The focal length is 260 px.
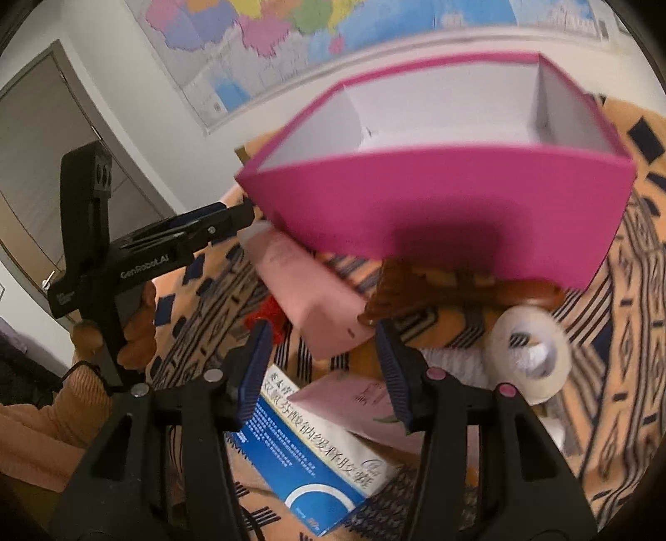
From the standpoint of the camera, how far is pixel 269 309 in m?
0.211

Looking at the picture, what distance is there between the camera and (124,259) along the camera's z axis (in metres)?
0.116

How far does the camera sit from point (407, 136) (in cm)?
32.2

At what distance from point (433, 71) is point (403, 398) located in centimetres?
34.5

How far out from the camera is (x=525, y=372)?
90mm

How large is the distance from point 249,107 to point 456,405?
2.042 ft

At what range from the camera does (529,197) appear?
0.092 meters

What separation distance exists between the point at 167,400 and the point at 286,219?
0.630 feet

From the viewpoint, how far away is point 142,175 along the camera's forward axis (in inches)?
42.55

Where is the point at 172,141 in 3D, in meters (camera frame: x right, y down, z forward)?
(-0.578, -0.462, 0.783)

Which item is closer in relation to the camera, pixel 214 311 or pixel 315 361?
pixel 315 361

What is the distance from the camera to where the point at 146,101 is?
643 mm

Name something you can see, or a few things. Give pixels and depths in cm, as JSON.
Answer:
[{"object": "pink tube", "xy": [308, 291], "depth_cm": 17.4}, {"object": "pink packet", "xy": [357, 403], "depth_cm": 11.5}, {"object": "blue-and-white medicine box", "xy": [316, 457], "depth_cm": 10.8}]

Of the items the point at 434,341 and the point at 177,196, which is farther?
the point at 177,196

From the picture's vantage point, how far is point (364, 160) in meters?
0.132

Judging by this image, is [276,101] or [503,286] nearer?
[503,286]

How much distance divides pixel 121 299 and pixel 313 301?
0.483ft

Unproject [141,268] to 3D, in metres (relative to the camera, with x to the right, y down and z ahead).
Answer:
(-0.106, 0.004, 0.123)
